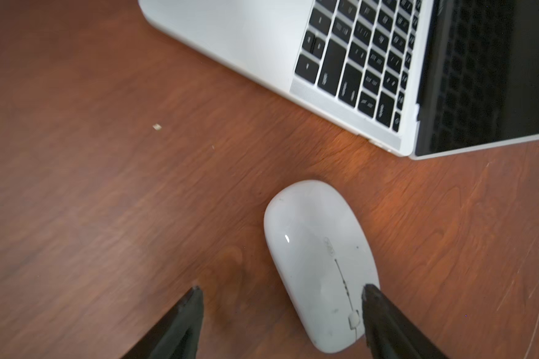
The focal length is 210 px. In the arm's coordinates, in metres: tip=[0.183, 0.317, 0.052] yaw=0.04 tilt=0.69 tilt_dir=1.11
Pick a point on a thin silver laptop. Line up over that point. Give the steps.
Thin silver laptop: pixel (223, 28)
Going straight down, the gripper lands at: (263, 272)
Gap right in the image: about -0.033 m
Gap up in the image: about 0.143 m
Image right, in the arm's axes = (cos(yaw), sin(yaw)) = (cos(0.04), sin(0.04)) = (0.999, 0.040)
Image up, in the arm's axes = (-sin(yaw), cos(yaw)) = (-0.040, 0.999)
Move = gap right * image right + gap up * image up = -0.033 * (0.999, 0.040) + 0.143 * (-0.040, 0.999) = (-0.039, 0.142) m
Goal = tip + move = (0.183, 0.317) + (-0.039, 0.142) = (0.144, 0.459) m
Distance to move = sqrt((-0.039)^2 + 0.142^2) = 0.147 m
Lined up before the move (within 0.02 m)? 0.147 >= 0.02, so no
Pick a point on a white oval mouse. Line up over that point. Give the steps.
White oval mouse: pixel (313, 239)
Going straight down, the gripper lands at: (263, 272)
Gap right in the image: about 0.024 m
Gap up in the image: about 0.022 m
Image right, in the arm's axes = (cos(yaw), sin(yaw)) = (cos(0.04), sin(0.04)) = (0.999, 0.040)
Image up, in the arm's axes = (-sin(yaw), cos(yaw)) = (-0.040, 0.999)
Move = gap right * image right + gap up * image up = 0.024 * (0.999, 0.040) + 0.022 * (-0.040, 0.999) = (0.023, 0.023) m
Goal = tip + move = (0.183, 0.317) + (0.023, 0.023) = (0.206, 0.340) m
Distance to move = sqrt(0.023^2 + 0.023^2) = 0.033 m
Lined up before the move (within 0.02 m)? 0.033 >= 0.02, so no
